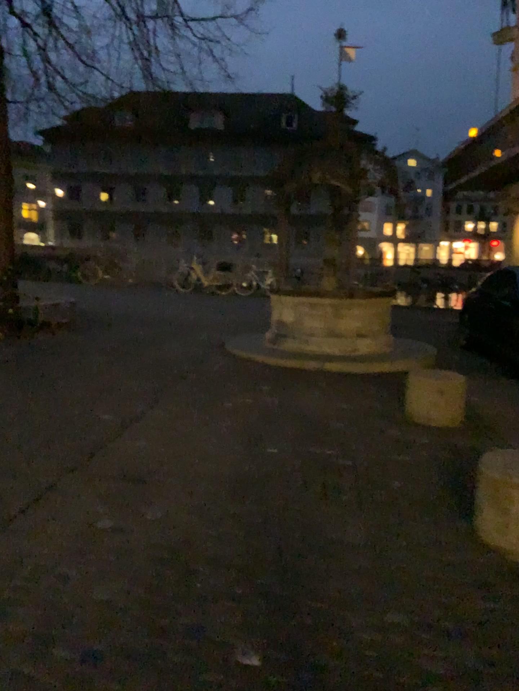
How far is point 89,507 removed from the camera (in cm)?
299

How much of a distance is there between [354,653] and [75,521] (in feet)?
4.94

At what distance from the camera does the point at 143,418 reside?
15.1 feet

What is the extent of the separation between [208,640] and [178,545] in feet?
2.21

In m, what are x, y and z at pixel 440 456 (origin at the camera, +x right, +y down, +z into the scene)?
(1.28, 0.83, 4.08)

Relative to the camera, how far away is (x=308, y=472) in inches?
144

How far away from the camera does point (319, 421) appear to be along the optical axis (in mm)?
4812

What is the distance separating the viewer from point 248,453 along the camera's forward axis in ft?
13.0

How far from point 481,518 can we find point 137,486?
72.0 inches

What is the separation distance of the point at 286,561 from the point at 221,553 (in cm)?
29

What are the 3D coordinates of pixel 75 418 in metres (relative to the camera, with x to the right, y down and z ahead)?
(-1.42, 0.62, 4.49)

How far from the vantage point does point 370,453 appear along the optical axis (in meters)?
4.07

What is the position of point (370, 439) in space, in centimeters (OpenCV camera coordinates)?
(85, 77, 438)

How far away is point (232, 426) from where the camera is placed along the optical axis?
4.54 metres

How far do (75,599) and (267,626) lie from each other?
0.73 meters

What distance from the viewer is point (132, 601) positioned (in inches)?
86.1

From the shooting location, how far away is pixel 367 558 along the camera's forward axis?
2.61 m
